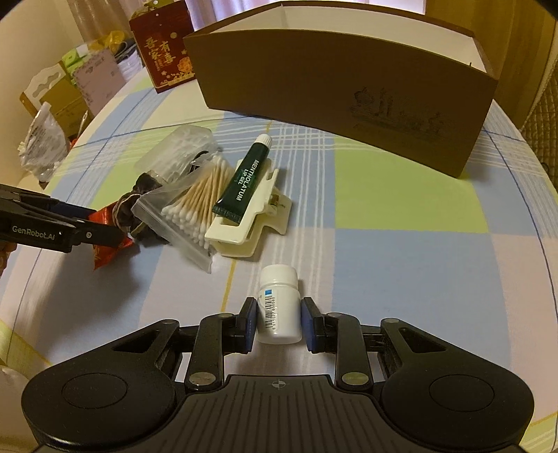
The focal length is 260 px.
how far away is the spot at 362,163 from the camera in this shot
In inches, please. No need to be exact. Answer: 9 inches
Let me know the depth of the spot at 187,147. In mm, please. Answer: 253 millimeters
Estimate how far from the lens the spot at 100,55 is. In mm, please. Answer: 810 millimeters
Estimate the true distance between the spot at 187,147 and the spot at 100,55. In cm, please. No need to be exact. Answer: 128 centimeters
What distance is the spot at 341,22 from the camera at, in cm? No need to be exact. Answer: 32 centimeters
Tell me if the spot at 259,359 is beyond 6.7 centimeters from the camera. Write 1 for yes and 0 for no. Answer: 1
